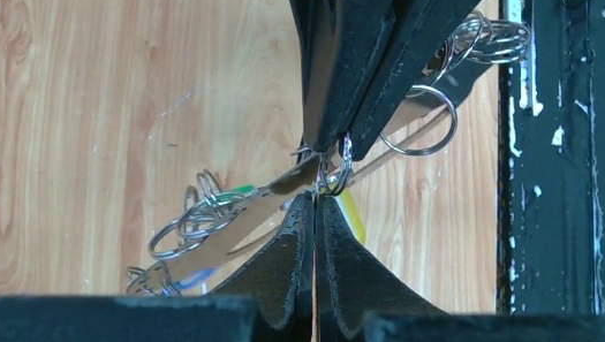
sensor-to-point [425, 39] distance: 4.0 in
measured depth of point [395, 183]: 14.4 in
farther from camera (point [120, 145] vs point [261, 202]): Point [120, 145]
